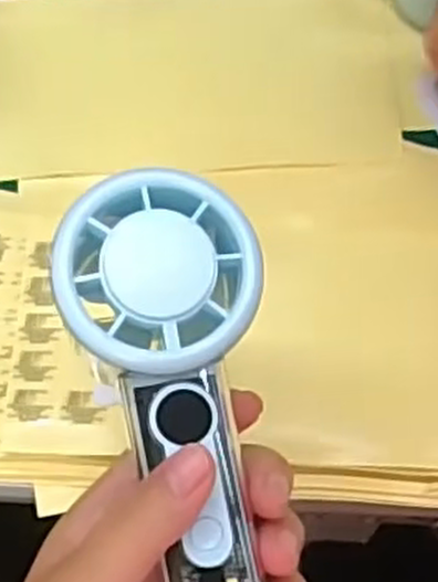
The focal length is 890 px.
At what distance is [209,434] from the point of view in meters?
0.244

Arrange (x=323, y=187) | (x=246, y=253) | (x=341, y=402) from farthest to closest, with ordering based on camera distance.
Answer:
(x=323, y=187)
(x=341, y=402)
(x=246, y=253)

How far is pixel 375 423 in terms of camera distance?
1.200ft

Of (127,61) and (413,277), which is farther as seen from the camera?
(127,61)

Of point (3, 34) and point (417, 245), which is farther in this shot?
point (3, 34)

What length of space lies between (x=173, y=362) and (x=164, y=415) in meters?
0.015

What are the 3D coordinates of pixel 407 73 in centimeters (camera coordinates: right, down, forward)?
(8.9, -10.2, 43.7)

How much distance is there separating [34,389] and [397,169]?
192mm

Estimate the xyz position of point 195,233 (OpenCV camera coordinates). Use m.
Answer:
(-0.007, -0.015, 0.248)

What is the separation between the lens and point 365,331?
1.265 feet

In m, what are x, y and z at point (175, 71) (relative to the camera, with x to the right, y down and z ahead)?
(-0.021, -0.105, 0.447)

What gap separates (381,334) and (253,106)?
13.0 cm

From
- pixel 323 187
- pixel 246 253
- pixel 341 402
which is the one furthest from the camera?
pixel 323 187

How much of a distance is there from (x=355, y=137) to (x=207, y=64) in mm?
82

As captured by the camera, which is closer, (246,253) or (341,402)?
(246,253)

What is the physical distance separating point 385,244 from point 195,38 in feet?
0.466

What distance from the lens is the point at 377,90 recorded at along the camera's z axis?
0.435 meters

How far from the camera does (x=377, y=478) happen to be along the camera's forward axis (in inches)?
13.89

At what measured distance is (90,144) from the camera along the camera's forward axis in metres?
0.430

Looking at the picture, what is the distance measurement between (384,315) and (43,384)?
0.149 meters

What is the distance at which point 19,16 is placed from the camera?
454 mm

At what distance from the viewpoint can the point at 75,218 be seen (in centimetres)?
24.7

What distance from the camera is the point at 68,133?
17.02 inches
